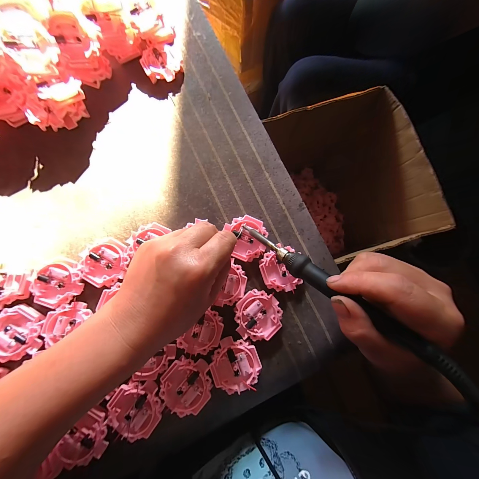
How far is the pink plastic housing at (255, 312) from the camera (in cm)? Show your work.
Endpoints: (255, 289), (255, 341)
Physical span: about 6.0 cm
Span in the image = 341 - 289 = 52 px
Focal length: about 210 px
Distance = focal length * physical span / span in the image = 210 * 6.0 / 52 = 24.2 cm
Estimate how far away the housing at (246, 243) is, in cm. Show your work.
Endpoints: (246, 214), (246, 262)
Physical span: about 5.8 cm
Span in the image = 262 - 214 = 48 px
Distance = focal length * physical span / span in the image = 210 * 5.8 / 48 = 25.4 cm
